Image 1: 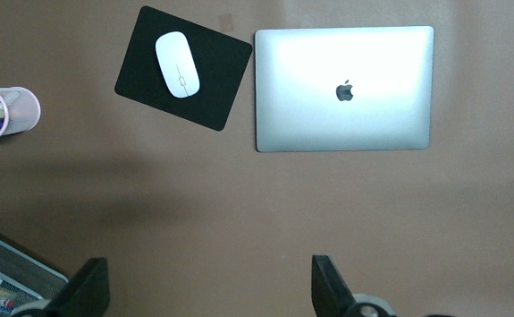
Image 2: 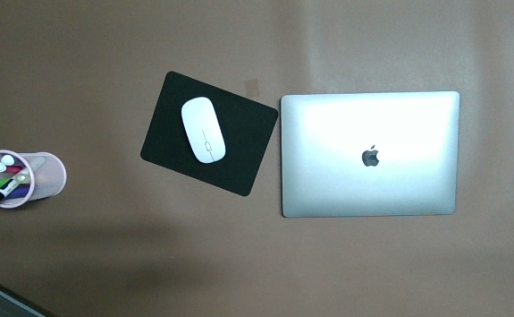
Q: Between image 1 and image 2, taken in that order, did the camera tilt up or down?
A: up
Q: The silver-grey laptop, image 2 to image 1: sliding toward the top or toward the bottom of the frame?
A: toward the top
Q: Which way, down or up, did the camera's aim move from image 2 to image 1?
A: down
